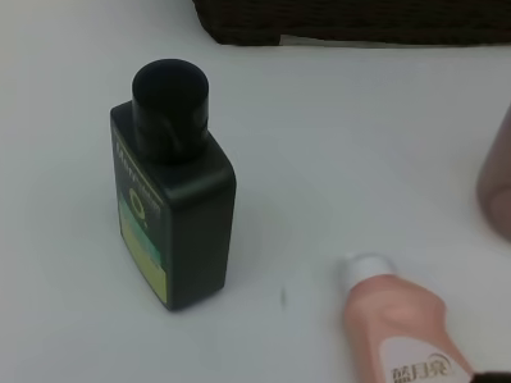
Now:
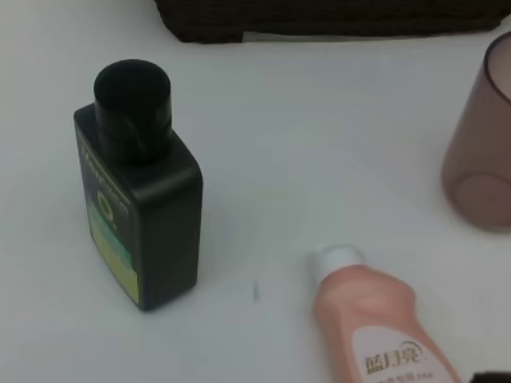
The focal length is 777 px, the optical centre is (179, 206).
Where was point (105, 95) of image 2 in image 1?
[143, 93]
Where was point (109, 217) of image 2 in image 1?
[141, 215]
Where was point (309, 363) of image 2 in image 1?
[335, 370]
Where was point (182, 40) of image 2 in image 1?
[219, 41]
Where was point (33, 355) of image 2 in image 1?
[60, 349]
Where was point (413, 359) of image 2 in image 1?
[441, 372]
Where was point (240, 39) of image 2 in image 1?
[277, 42]
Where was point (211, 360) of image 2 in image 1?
[237, 363]
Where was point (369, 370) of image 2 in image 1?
[396, 381]
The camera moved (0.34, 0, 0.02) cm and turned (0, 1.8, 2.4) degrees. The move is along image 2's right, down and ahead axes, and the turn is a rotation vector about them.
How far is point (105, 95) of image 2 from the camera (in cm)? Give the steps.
Same point in image 1: (143, 93)
Lens distortion: small
Without the rotation = (143, 93) rotated by (0, -1.8, -2.4) degrees = (114, 95)
Parallax in x = 114 - 105 = 9 px, too small to triangulate
Depth ≈ 32.4 cm
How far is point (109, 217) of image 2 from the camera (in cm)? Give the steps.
Same point in image 1: (141, 215)
Lens distortion: small
Without the rotation = (141, 215) rotated by (0, -1.8, -2.4) degrees = (117, 217)
Parallax in x = 117 - 109 = 8 px, too small to triangulate
Depth ≈ 38.4 cm
